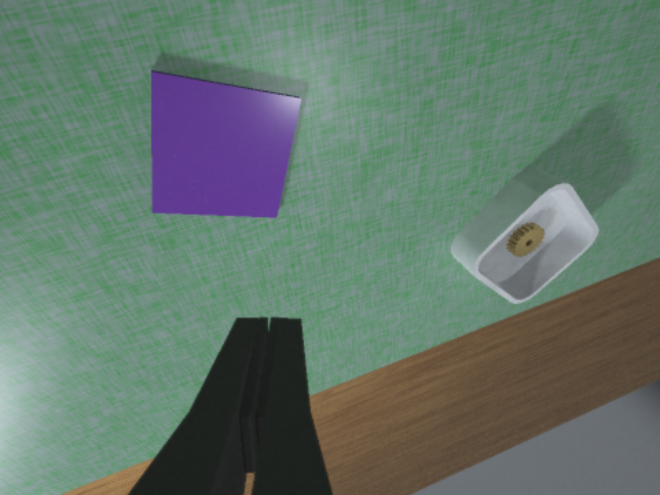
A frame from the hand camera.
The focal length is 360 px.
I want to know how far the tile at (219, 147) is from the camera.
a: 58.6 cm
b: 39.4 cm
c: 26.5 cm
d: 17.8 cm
c
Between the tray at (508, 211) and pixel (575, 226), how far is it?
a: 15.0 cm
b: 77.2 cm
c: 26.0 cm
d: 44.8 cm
a
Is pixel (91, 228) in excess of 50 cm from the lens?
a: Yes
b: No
b
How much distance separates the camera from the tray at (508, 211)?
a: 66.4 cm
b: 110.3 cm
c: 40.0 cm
c
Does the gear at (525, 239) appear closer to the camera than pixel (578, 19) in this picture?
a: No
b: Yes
a
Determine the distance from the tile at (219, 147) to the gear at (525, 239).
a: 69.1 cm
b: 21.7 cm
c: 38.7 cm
c
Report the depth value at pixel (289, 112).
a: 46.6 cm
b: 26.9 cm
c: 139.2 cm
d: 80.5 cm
b
